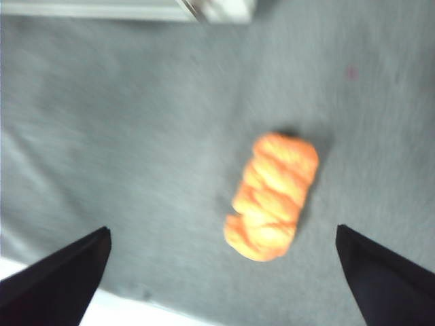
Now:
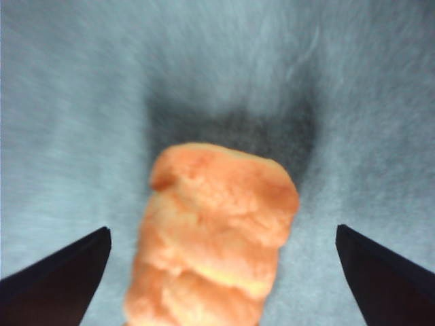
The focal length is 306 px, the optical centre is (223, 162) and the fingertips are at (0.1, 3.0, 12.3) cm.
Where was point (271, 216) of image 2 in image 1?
[306, 164]
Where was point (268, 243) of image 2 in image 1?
[303, 176]
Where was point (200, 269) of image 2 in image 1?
[272, 185]
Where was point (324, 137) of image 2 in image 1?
[337, 144]
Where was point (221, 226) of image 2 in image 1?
[283, 167]
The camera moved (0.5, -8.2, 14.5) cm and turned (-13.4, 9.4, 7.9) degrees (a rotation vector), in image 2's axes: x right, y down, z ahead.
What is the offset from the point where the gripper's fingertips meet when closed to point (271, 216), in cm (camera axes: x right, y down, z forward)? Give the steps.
Same point in image 1: (306, 164)
Lens distortion: small
With the camera's turn undone = (306, 164) rotated by (13.4, -9.4, -7.9) degrees = (250, 84)
Disparity in y = 84 − 216 = -132 px
Pixels from centre = 84 − 162 = -78 px
Depth = (focal length × move down − pixels from centre × move ahead) ÷ disparity = (306 × (-8.2) − (-78) × 14.5) ÷ (-132) = (-2509.2 − (-1131)) ÷ (-132) = -1378.2 ÷ (-132) = 10.4 cm
Right of the camera = (x − centre x) × depth ÷ focal length = (271 − 223) × 10.4 ÷ 306 = 1.6 cm
Down from the camera = (y − centre y) × depth ÷ focal length = (216 − 162) × 10.4 ÷ 306 = 1.8 cm
Offset = (right, down, depth) − fingertips = (1.6, 1.8, 10.4) − (0.1, 3.0, 12.3) = (1.5, -1.2, -1.9) cm
Would the fingertips close on that exact spot? maybe
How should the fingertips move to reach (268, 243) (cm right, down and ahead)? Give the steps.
Same point in image 1: (303, 176)
Lens distortion: small
With the camera's turn undone = (303, 176) rotated by (13.4, -9.4, -7.9) degrees = (248, 97)
Disparity in y = 97 − 243 = -146 px
Pixels from centre = 97 − 162 = -65 px
Depth = (focal length × move down − pixels from centre × move ahead) ÷ disparity = (306 × (-8.2) − (-65) × 14.5) ÷ (-146) = (-2509.2 − (-942.5)) ÷ (-146) = -1566.7 ÷ (-146) = 10.7 cm
Right of the camera = (x − centre x) × depth ÷ focal length = (268 − 223) × 10.7 ÷ 306 = 1.6 cm
Down from the camera = (y − centre y) × depth ÷ focal length = (243 − 162) × 10.7 ÷ 306 = 2.8 cm
Offset = (right, down, depth) − fingertips = (1.6, 2.8, 10.7) − (0.1, 3.0, 12.3) = (1.5, -0.2, -1.6) cm
Would the fingertips close on that exact spot? yes
